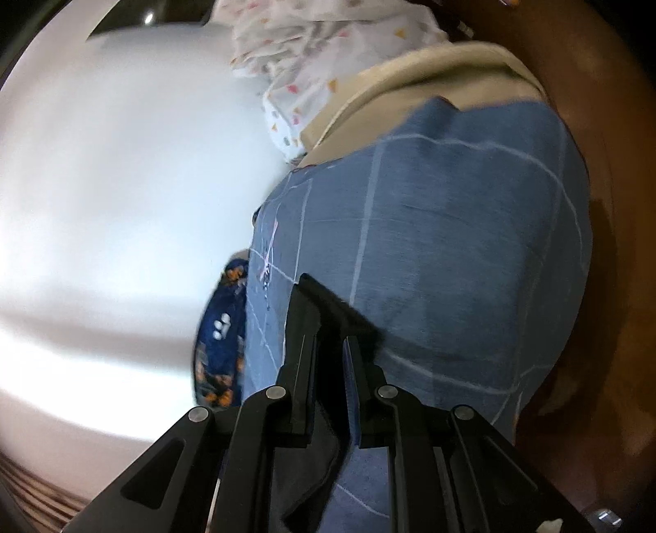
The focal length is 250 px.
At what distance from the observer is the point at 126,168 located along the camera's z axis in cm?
54.3

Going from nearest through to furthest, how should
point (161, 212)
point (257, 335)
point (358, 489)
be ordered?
1. point (358, 489)
2. point (257, 335)
3. point (161, 212)

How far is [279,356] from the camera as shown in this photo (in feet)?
1.06

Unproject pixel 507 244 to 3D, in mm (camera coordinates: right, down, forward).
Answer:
(76, -15, 86)

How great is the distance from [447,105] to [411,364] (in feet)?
0.54

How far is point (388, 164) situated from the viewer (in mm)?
138

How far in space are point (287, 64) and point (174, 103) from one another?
394 millimetres

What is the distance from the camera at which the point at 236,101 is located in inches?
25.14

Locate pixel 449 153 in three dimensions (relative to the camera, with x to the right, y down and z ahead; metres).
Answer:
(0.063, -0.065, 0.108)

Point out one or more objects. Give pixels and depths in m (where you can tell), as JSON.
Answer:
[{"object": "sheet", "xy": [451, 246], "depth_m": 0.103}, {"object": "white wall", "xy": [123, 184], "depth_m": 0.549}, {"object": "white dotted cloth", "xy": [328, 53]}]

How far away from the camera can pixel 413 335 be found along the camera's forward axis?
4.57 inches

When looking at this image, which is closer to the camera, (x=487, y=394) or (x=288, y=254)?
(x=487, y=394)

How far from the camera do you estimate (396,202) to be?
0.437 ft

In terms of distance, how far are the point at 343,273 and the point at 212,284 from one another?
65.3 cm

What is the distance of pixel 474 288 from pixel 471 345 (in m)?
0.03

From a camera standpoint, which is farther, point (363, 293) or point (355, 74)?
point (355, 74)

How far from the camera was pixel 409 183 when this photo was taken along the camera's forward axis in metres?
0.12

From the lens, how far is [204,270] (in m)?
0.71
